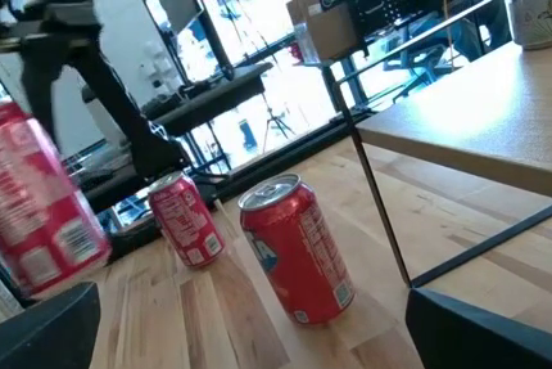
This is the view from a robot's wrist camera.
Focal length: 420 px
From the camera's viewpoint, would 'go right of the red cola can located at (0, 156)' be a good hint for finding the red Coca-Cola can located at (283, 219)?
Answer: yes
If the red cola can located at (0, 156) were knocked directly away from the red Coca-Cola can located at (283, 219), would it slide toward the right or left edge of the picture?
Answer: left
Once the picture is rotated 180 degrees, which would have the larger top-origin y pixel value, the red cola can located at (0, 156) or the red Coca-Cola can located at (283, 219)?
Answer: the red cola can
